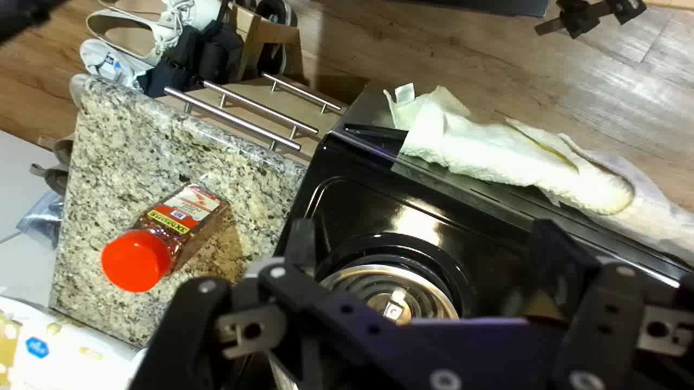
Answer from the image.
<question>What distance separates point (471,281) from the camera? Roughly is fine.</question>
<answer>17in</answer>
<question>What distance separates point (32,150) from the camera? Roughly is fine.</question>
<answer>55in</answer>
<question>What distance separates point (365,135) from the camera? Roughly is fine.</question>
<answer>18in</answer>
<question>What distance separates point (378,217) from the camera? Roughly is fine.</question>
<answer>17in</answer>
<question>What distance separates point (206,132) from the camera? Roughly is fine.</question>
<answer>18in</answer>
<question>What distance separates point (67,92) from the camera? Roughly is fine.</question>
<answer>54in</answer>
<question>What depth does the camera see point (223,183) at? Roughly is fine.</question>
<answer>19in</answer>
